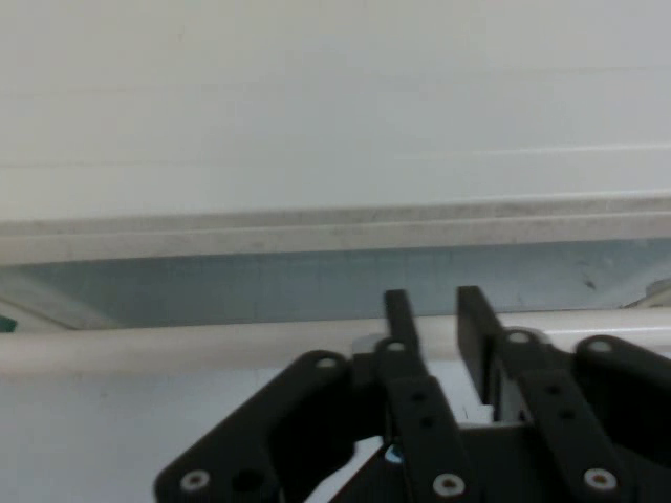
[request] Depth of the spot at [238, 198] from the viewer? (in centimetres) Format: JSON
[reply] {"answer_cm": 23.5}
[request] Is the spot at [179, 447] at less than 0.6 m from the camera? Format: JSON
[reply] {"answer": true}
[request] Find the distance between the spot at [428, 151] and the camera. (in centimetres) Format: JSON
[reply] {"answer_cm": 23.7}
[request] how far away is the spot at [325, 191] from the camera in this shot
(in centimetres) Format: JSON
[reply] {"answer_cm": 23.4}
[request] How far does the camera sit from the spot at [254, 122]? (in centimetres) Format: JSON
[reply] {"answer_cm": 24.6}
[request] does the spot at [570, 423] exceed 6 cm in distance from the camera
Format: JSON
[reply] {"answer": true}
